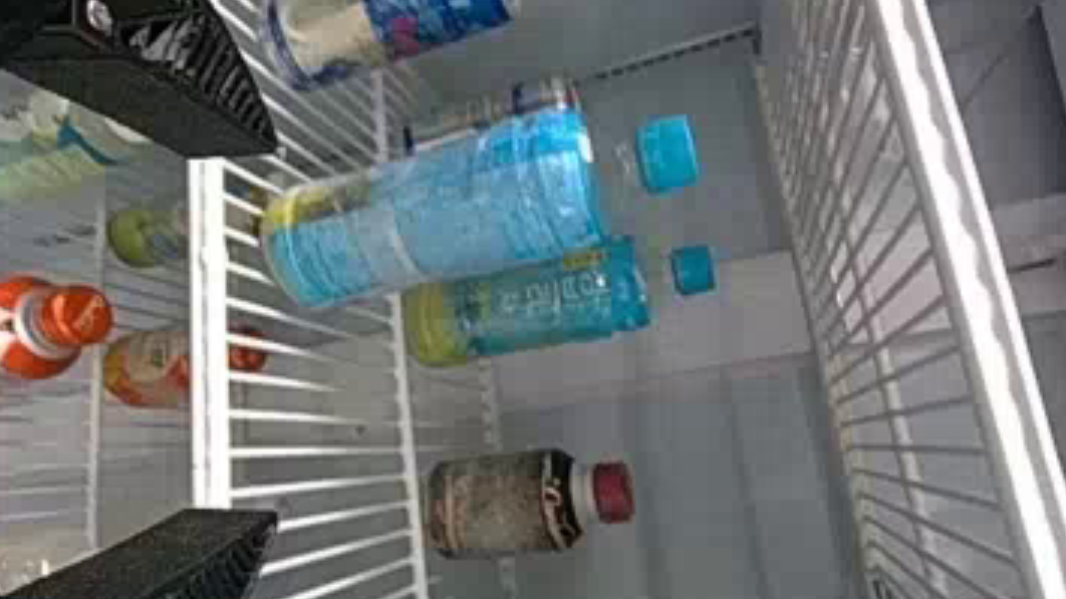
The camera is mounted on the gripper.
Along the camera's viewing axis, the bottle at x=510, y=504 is 0.40 metres out.
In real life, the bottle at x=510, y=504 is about 0.13 metres long.
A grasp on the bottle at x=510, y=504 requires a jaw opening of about 0.06 metres.
